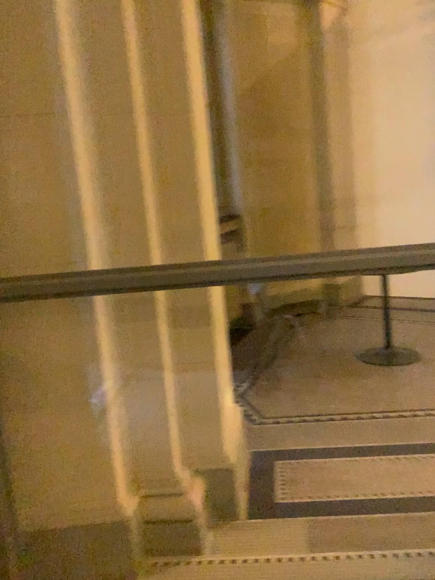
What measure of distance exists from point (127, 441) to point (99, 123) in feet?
4.00

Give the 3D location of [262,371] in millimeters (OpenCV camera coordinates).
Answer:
(319, 569, 4215)

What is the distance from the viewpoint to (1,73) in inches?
77.1

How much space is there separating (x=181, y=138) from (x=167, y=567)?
5.31ft

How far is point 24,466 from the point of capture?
2.22m

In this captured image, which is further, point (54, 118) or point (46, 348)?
point (46, 348)

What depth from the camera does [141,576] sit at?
219 cm

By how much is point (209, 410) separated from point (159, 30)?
5.23ft

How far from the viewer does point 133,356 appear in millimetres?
2340

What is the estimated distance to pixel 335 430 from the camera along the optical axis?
10.7ft

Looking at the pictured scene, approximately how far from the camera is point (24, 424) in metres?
2.19

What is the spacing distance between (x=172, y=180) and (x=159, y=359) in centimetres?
72

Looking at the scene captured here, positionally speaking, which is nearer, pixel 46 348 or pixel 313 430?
pixel 46 348

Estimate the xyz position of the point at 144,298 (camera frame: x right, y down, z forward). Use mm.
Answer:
(-280, 31, 2313)

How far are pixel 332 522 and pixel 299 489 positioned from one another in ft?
0.98

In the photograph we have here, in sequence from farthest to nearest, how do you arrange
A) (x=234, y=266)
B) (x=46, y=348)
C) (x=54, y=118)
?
(x=46, y=348) → (x=54, y=118) → (x=234, y=266)

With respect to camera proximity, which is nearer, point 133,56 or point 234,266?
point 234,266

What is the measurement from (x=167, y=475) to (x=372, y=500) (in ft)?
2.90

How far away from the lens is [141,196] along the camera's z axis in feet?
7.37

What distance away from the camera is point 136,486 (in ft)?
7.89

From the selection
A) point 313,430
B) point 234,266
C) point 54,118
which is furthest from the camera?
point 313,430

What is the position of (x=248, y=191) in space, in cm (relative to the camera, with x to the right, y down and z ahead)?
(10, -30, 181)

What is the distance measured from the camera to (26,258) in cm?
207
